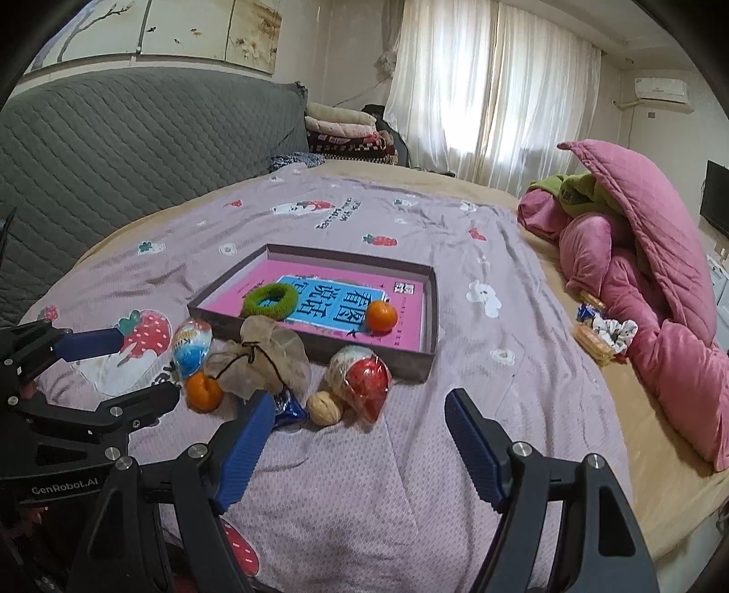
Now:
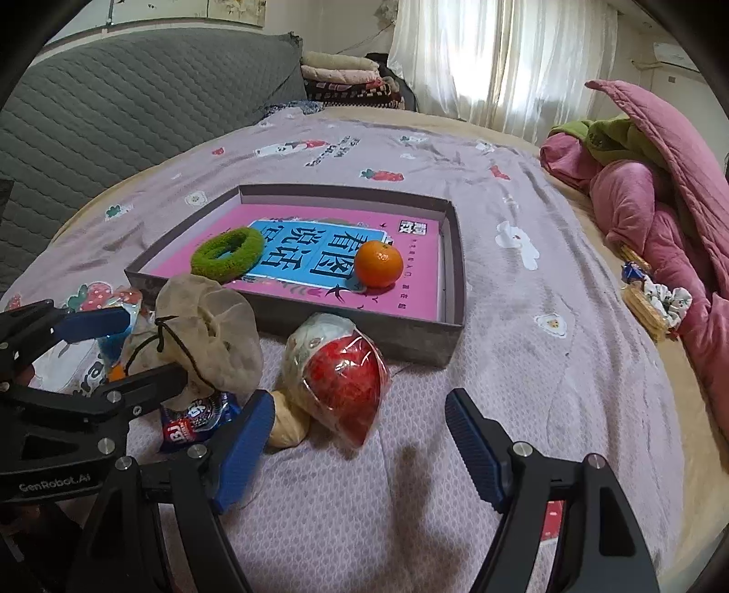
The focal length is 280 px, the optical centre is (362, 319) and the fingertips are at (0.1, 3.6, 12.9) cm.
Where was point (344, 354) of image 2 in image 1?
[368, 366]
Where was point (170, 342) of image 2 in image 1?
[259, 358]
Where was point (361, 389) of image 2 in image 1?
[377, 384]
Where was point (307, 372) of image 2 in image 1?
[348, 376]
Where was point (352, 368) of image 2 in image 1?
[373, 373]
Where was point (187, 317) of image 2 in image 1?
[267, 343]
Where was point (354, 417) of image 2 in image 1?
[372, 403]
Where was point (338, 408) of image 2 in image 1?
[365, 396]
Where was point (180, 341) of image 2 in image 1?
[268, 357]
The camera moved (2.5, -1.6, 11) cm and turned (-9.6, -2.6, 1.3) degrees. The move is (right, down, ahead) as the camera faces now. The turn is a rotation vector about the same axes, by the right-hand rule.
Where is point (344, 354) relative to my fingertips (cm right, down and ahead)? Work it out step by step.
Same point in image 1: (368, 366)
Lens distortion: small
Without the rotation = (368, 366) rotated by (9.6, 2.6, -1.3) degrees = (381, 318)
Disparity in x = 381 − 344 = 37 px
Pixels from centre = 381 − 362 = 19 px
Depth = (focal length × move right − pixels from centre × move ahead) ÷ disparity = (280 × 2.5 − 19 × 11) ÷ 37 = (700 − 209) ÷ 37 = 491 ÷ 37 = 13.3 cm
Right of the camera = (x − centre x) × depth ÷ focal length = (344 − 362) × 13.3 ÷ 280 = -0.9 cm
Down from the camera = (y − centre y) × depth ÷ focal length = (354 − 319) × 13.3 ÷ 280 = 1.7 cm
Offset = (right, down, depth) − fingertips = (-0.9, 1.7, 13.3) − (0.1, 3.6, 12.9) = (-1.0, -1.9, 0.4) cm
Between the fingers? maybe
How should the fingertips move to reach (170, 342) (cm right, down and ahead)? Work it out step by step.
Same point in image 1: (259, 358)
Lens distortion: too large to triangulate
Depth ≈ 11.7 cm
Right of the camera ≈ -9.7 cm
Down from the camera ≈ 1.2 cm
Offset = (right, down, depth) − fingertips = (-9.7, 1.2, 11.7) − (0.1, 3.6, 12.9) = (-9.8, -2.4, -1.2) cm
Between the fingers? no
